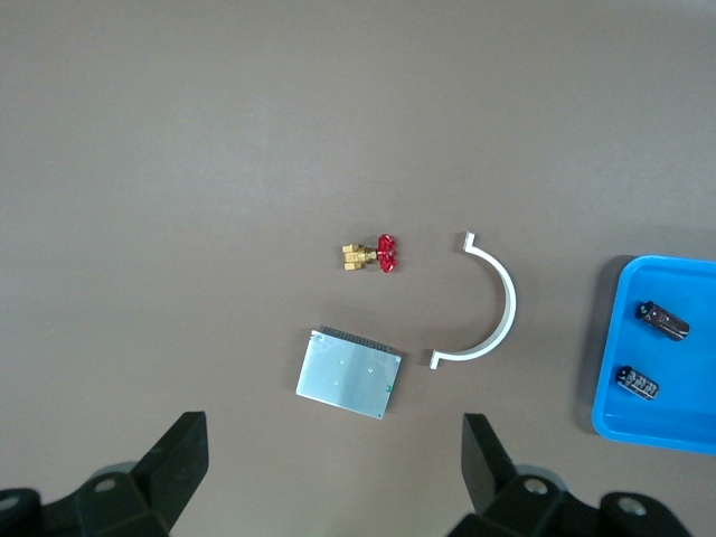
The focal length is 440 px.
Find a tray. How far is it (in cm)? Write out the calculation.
Position in the image: (677, 420)
Edges: (652, 445), (673, 257)
Apparent size = √((673 − 652)² + (445 − 257)²) = 189 px
Actual size ≈ 26.3 cm
Depth = focal length × actual size ÷ apparent size = 440 × 26.3 ÷ 189 = 61.2 cm
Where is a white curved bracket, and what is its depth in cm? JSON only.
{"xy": [496, 338], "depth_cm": 60.2}
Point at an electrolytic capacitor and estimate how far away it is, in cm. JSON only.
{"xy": [630, 379], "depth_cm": 59.0}
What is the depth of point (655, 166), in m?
0.577
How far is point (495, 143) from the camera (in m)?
0.590
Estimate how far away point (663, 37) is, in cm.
55.6
